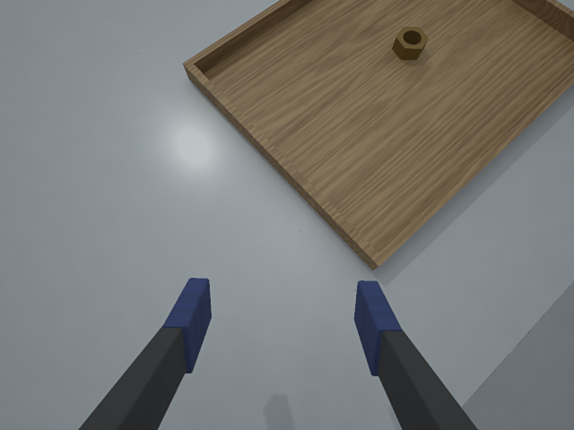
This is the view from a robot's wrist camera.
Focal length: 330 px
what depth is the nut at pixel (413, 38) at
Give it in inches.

12 in from the camera.

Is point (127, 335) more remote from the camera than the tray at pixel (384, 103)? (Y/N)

N.

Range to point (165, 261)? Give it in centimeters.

Its depth is about 25 cm.

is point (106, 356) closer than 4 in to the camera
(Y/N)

N.

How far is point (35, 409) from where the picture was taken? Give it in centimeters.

I'd estimate 22 cm.

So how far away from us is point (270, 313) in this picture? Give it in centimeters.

About 24 cm.

